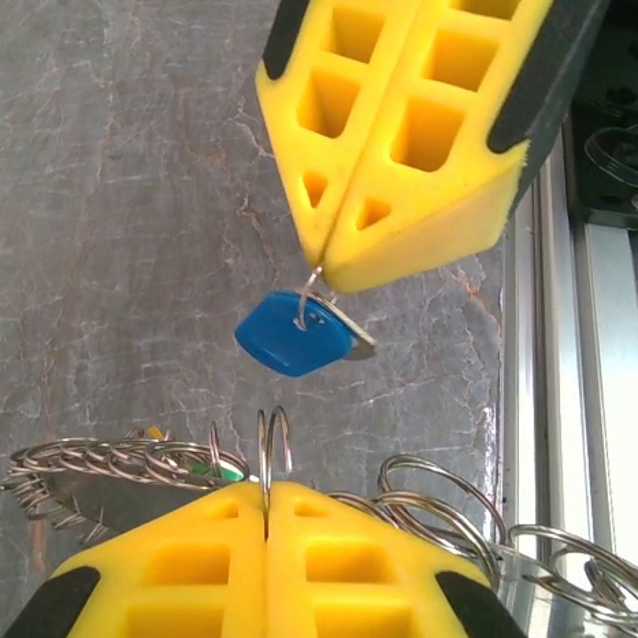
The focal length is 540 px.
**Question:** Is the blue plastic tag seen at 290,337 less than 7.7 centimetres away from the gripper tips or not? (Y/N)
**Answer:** Y

